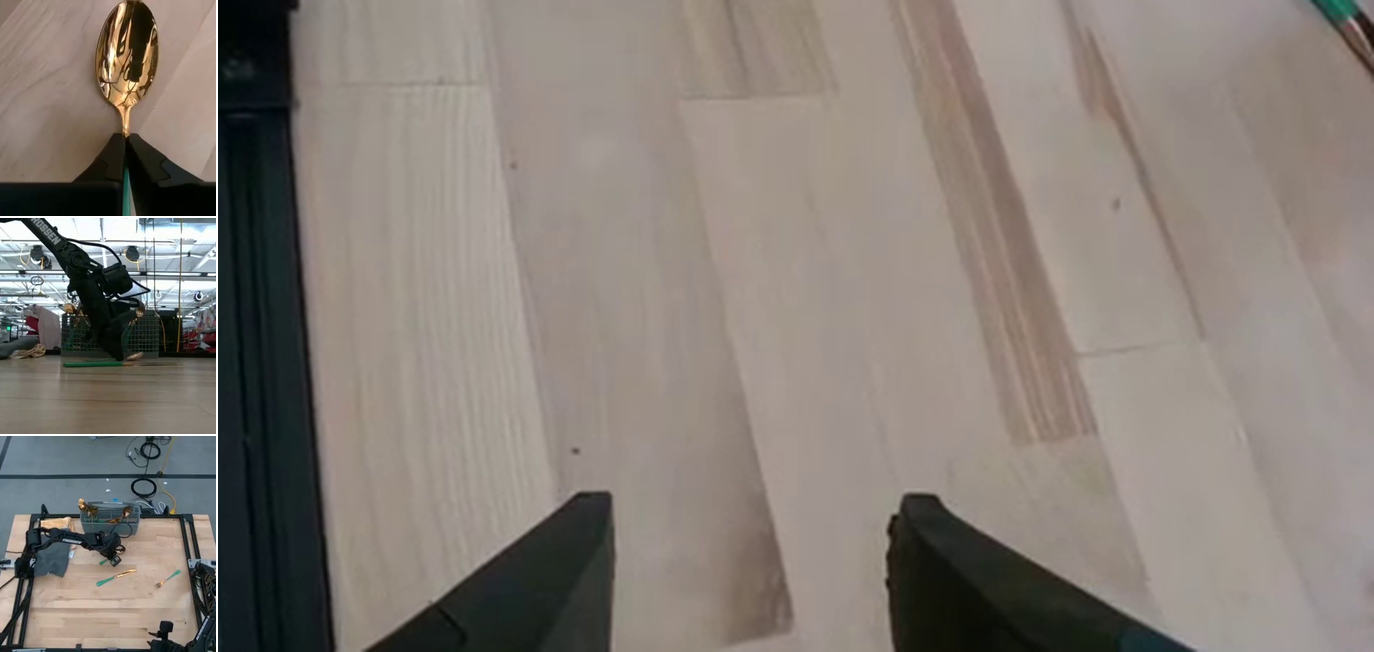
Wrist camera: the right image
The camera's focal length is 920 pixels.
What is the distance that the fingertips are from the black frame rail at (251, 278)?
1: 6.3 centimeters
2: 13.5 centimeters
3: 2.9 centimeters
2
